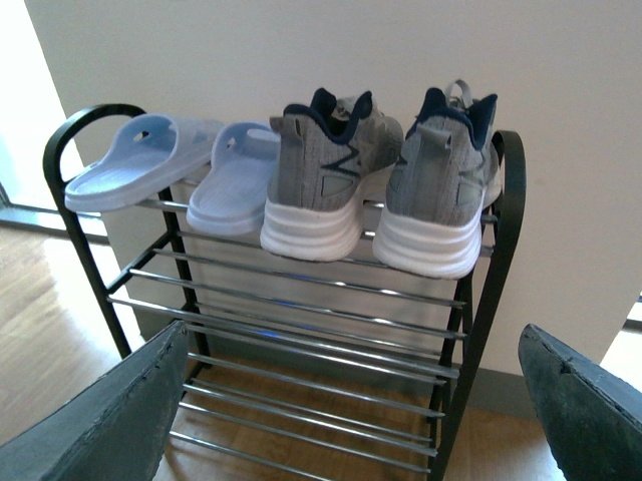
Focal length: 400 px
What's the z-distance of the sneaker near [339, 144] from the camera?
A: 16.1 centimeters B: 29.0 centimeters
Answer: B
